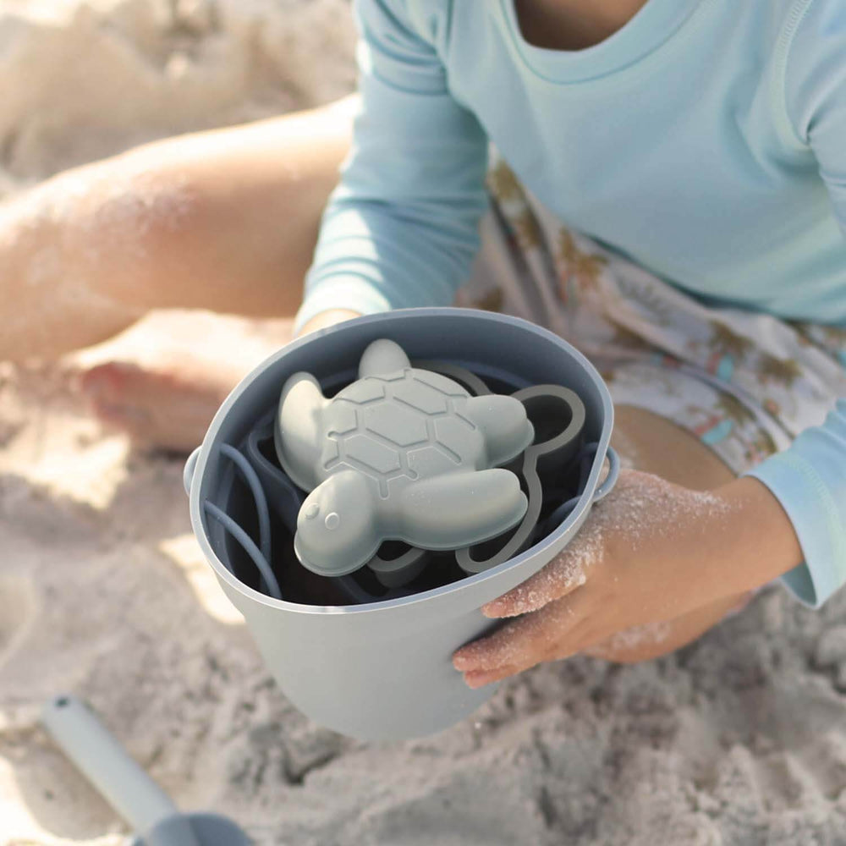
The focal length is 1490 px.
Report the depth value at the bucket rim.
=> Around 567 millimeters
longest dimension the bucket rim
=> Around 170 millimeters
